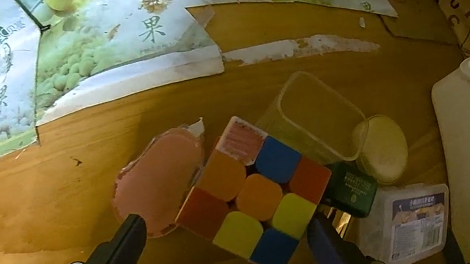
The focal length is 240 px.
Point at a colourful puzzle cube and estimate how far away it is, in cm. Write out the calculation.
Location: (255, 196)
Edge pixels: (226, 249), (284, 144)
Apparent size = √((284 − 226)² + (249 − 144)²) = 120 px
True size ≈ 5.3 cm
Depth = focal length × true size / apparent size = 240 × 5.3 / 120 = 10.6 cm
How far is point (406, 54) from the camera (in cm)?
19.0
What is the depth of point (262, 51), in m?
0.172
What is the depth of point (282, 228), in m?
0.102
